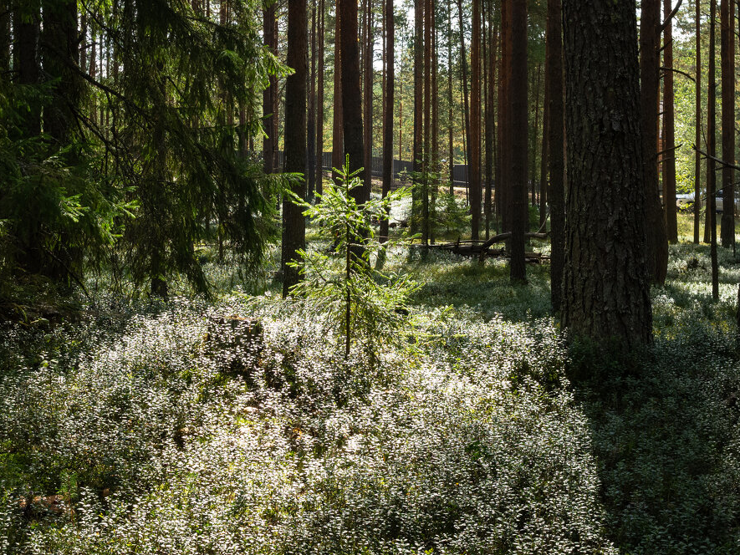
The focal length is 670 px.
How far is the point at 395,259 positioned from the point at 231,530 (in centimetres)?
1753

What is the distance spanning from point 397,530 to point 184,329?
177 inches

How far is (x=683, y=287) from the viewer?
14106 mm

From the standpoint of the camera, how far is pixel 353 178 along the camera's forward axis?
7609mm

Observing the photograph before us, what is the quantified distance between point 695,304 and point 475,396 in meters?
6.90

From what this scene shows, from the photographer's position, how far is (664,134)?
25.1 metres

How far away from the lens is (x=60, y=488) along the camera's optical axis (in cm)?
462

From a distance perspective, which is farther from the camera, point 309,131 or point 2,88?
point 309,131

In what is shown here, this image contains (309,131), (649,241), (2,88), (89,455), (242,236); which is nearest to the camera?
(89,455)

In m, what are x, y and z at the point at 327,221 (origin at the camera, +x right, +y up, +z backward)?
(-0.49, 0.65, -7.66)

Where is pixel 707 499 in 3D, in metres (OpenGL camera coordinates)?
(2.16, -1.43, -4.46)

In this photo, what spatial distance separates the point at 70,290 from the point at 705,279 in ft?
43.6

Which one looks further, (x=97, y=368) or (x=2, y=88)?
(x=2, y=88)

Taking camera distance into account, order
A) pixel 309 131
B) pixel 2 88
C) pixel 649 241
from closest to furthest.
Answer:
pixel 2 88, pixel 649 241, pixel 309 131

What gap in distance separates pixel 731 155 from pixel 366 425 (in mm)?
21843

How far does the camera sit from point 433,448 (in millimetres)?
5188

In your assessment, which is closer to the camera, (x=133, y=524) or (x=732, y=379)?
(x=133, y=524)

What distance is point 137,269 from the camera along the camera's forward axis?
29.9ft

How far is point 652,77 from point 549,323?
861cm

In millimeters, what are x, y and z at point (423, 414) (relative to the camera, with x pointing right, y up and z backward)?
(455, -1182, -5808)

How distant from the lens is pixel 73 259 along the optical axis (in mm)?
9448

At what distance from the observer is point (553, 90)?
12.9 metres

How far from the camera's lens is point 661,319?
1059cm
